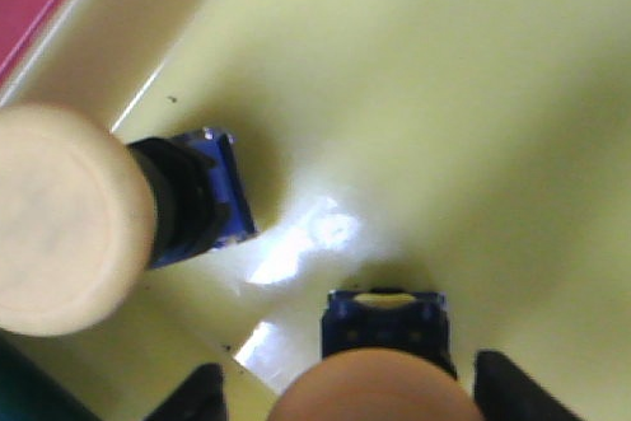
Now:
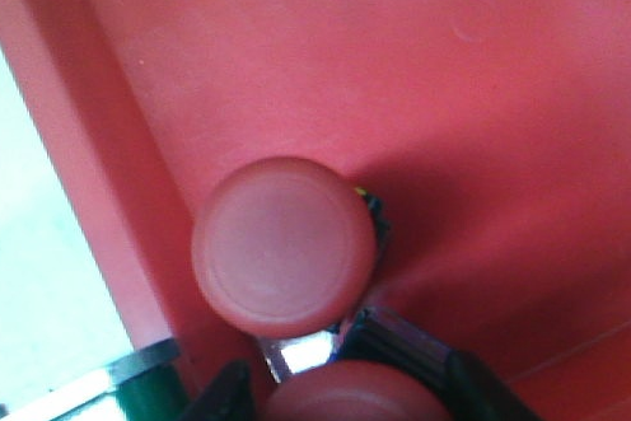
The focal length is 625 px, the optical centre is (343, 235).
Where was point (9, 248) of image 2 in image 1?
out of view
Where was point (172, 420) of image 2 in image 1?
on the gripper
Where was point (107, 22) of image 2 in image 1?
out of view
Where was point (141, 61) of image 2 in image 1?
out of view
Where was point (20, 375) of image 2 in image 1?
out of view
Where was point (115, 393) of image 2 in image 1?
out of view
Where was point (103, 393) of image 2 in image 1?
out of view
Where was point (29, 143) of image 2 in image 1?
out of view
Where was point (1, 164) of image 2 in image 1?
out of view
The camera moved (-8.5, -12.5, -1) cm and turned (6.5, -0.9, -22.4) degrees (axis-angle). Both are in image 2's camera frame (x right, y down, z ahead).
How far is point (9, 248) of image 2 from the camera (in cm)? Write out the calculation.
Same point in image 1: out of view, so can't triangulate
Depth ≈ 21.8 cm
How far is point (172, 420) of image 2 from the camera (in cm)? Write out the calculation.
Same point in image 1: it moves with the camera, so can't triangulate
Depth ≈ 14.2 cm
